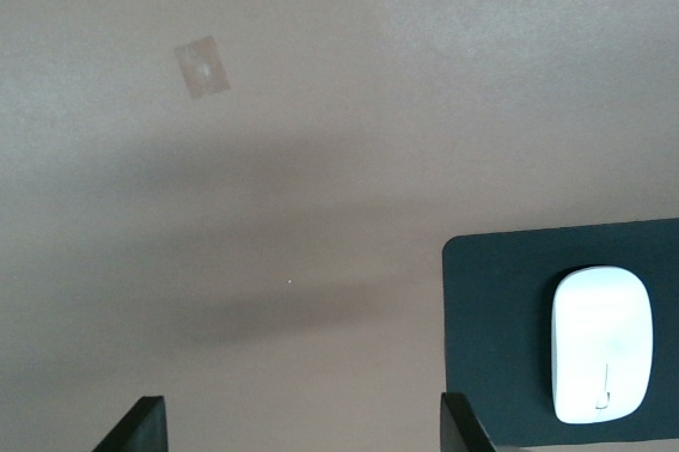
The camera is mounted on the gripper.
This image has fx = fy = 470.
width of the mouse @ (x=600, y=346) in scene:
6.1 cm
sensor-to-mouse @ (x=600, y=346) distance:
28.1 cm
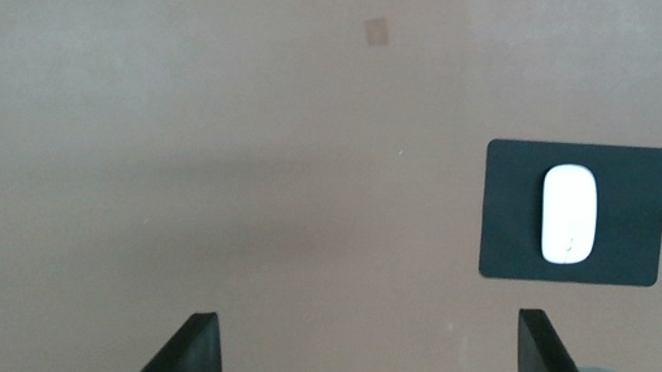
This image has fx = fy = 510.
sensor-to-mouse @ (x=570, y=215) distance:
55.5 cm
